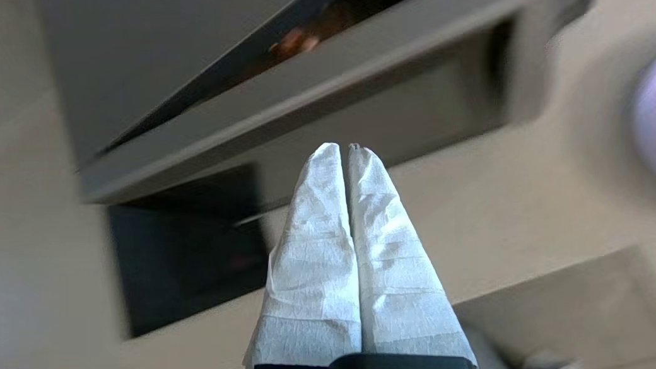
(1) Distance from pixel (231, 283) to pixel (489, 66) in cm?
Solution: About 45.5 cm
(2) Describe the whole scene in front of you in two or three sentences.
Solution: Two pale, wrapped gripper fingers are held close together and point up into the middle of the view. Behind them is a blurry, tilted scene with a grey, open drawer-like structure, a dark rectangular opening on the left and a beige surface. Part of a pale rounded object shows at the right edge.
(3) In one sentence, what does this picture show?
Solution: It shows a gripper with pale, wrapped fingers in front of a blurry, tilted grey structure that looks like an open drawer, against a beige background.
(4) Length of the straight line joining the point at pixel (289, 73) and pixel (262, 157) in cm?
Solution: About 9.3 cm
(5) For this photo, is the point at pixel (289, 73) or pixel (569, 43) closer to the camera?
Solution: The point at pixel (289, 73)
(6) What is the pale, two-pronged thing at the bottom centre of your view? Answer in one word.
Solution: Gripper
